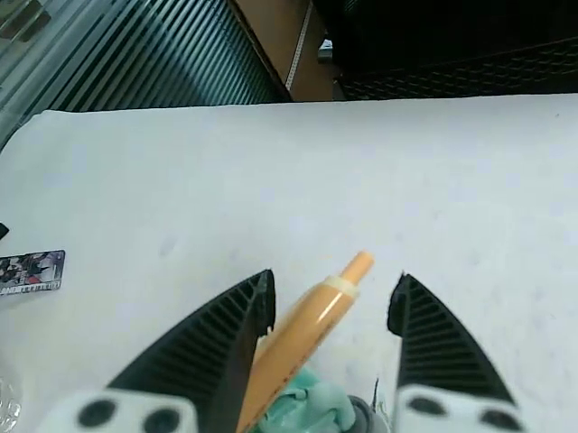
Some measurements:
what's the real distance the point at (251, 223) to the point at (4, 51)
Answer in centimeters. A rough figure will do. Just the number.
51

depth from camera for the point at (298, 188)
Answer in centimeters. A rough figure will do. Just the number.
42

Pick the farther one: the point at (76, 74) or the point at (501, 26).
point at (76, 74)

